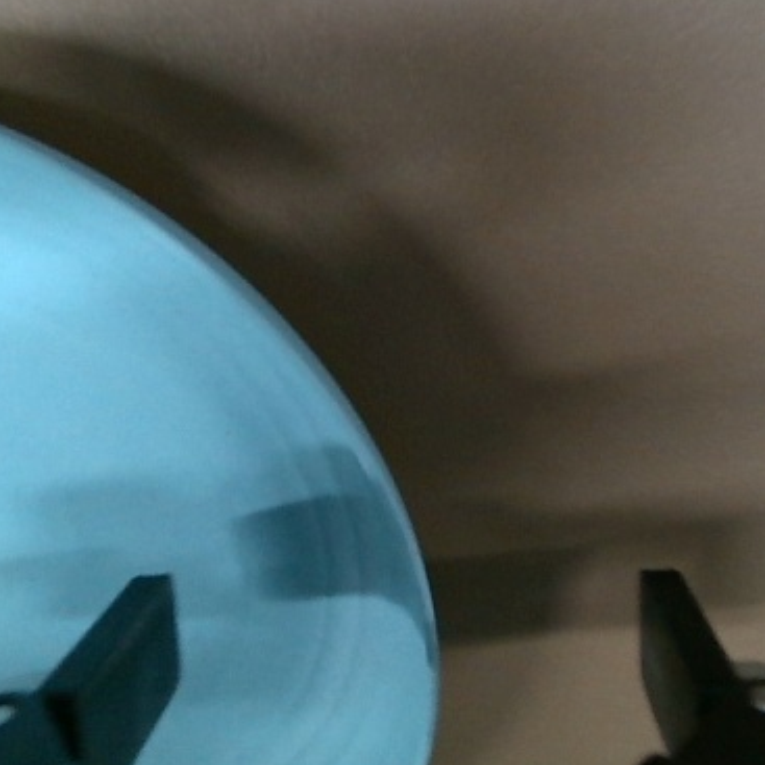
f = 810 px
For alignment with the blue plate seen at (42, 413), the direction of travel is left.
